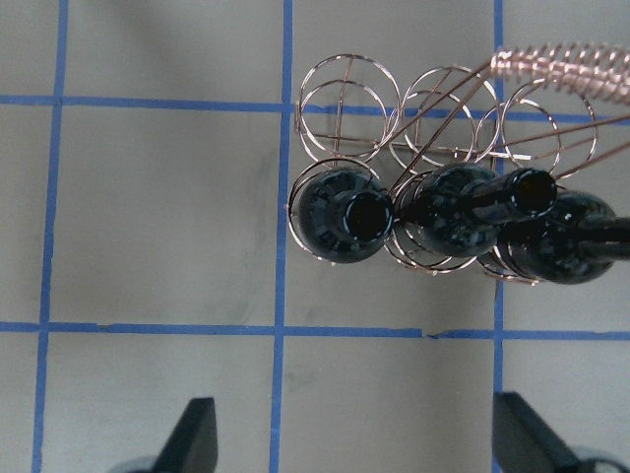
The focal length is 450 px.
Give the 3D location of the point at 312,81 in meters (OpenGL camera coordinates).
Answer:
(-0.009, 0.166, -0.495)

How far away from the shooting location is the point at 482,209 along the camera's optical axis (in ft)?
0.925

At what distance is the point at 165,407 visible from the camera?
0.474 m

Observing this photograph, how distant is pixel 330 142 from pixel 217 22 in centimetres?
17.8

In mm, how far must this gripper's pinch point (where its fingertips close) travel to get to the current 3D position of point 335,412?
347

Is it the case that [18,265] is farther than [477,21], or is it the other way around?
[477,21]

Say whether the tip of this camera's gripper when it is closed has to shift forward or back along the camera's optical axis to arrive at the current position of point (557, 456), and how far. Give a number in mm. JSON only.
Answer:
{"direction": "back", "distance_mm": 50}

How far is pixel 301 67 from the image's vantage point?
495 mm

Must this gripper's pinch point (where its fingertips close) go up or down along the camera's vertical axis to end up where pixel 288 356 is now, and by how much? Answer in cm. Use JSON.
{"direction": "down", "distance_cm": 7.0}

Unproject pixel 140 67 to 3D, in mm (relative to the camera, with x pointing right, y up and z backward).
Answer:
(-194, 178, -487)

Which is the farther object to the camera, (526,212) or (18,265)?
(18,265)

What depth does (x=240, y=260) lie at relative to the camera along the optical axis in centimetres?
48.4

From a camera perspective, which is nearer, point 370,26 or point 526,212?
point 526,212

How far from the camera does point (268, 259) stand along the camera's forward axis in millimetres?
485

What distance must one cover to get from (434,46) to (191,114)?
27.6cm

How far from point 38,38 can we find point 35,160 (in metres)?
0.131

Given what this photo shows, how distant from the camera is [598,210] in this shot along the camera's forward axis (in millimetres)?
319

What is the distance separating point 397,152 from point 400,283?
14.2 centimetres

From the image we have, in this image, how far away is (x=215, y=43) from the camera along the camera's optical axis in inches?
19.32

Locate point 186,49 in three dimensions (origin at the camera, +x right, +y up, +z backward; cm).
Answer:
(-14.5, 19.8, -48.9)

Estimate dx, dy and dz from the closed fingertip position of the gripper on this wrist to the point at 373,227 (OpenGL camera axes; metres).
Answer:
(0.017, 0.063, -0.077)

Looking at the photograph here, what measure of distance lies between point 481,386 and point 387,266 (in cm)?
16.5

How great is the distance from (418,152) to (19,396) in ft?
1.604

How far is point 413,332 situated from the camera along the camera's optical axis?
48.9 centimetres

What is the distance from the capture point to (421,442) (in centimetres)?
48.4
